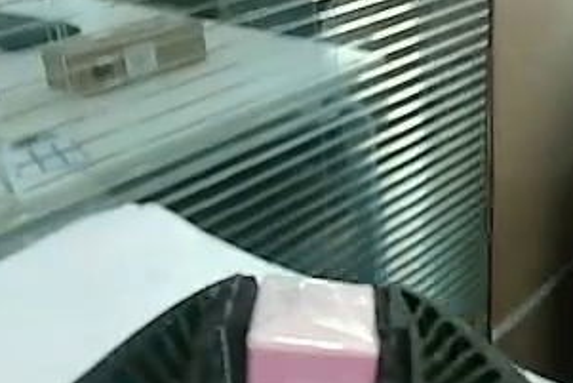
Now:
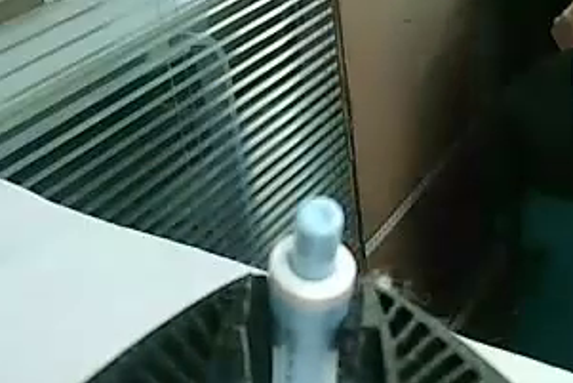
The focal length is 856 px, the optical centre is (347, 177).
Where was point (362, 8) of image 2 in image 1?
[516, 90]
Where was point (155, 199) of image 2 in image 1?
[297, 247]
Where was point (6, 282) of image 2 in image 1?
[148, 301]
